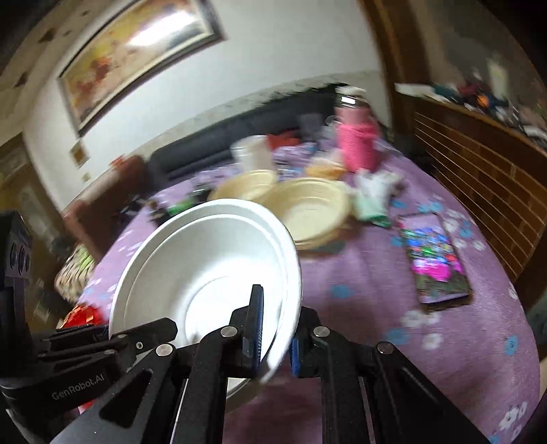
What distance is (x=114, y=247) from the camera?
1.764 ft

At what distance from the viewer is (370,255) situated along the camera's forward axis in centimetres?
26.2

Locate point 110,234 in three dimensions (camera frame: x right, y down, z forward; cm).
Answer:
(-120.7, -1.6, 125.9)

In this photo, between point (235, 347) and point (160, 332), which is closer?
point (235, 347)

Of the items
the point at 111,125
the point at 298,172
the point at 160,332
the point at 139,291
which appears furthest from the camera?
the point at 111,125

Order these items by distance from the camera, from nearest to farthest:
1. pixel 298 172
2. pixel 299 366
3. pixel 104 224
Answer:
pixel 299 366 < pixel 298 172 < pixel 104 224

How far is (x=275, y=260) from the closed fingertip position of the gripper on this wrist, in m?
0.021

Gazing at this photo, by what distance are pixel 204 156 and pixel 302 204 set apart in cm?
136.1

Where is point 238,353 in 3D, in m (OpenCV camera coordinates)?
(-0.012, 0.045, 0.071)

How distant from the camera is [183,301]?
164 millimetres

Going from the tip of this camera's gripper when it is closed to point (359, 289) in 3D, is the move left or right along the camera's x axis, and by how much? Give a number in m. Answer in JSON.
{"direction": "right", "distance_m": 0.106}

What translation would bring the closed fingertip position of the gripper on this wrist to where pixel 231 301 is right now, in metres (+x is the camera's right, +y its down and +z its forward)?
(-0.030, 0.013, 0.022)

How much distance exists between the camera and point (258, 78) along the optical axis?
1316 mm

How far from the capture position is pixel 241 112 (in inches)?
58.46

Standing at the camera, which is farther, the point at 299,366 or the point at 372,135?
the point at 372,135

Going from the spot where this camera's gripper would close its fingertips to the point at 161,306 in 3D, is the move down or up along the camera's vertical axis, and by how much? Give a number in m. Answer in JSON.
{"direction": "down", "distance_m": 0.024}

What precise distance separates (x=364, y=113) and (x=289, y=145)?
869mm

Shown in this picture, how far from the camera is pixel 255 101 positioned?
1438mm

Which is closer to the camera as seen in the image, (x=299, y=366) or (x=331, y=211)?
(x=299, y=366)

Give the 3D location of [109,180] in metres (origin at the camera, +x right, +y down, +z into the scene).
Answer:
(-1.288, -0.444, 1.279)

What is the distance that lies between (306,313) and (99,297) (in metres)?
0.532

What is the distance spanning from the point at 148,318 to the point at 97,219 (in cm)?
153.3

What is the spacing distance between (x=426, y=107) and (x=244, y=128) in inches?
47.42

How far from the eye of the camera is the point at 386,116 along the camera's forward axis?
4.548 ft

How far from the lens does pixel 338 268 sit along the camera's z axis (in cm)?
26.5

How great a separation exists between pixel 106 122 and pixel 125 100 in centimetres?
34.6

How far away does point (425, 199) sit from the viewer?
28.7cm
